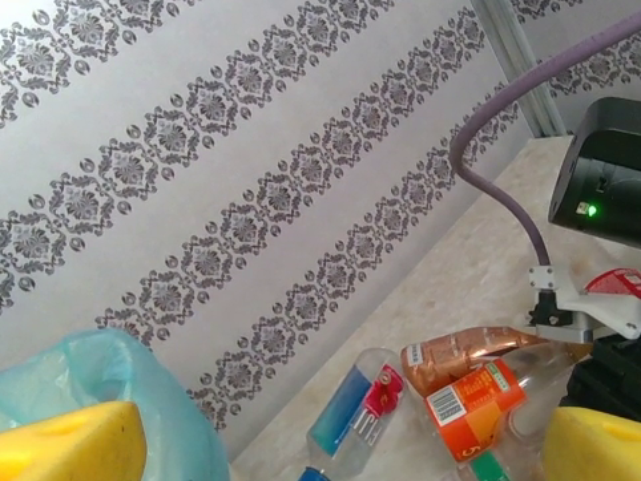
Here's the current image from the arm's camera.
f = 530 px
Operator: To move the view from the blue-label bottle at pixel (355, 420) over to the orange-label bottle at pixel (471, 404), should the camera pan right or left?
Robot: right
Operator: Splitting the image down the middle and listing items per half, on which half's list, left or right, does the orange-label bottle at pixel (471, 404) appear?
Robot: right
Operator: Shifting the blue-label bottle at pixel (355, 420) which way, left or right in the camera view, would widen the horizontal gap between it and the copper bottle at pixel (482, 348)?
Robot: left
